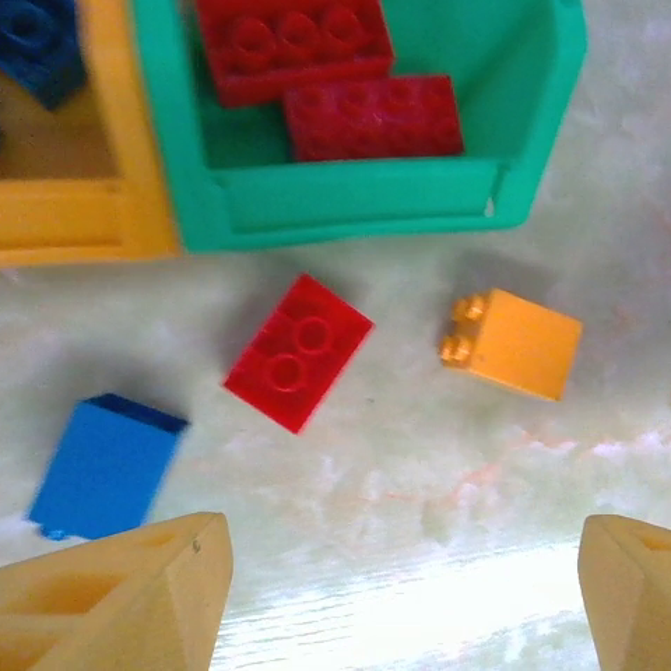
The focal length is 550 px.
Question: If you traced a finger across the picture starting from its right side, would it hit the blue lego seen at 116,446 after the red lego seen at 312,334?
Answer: yes

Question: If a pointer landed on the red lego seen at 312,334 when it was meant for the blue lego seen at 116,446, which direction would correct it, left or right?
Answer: left

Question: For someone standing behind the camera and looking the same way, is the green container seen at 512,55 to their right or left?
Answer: right

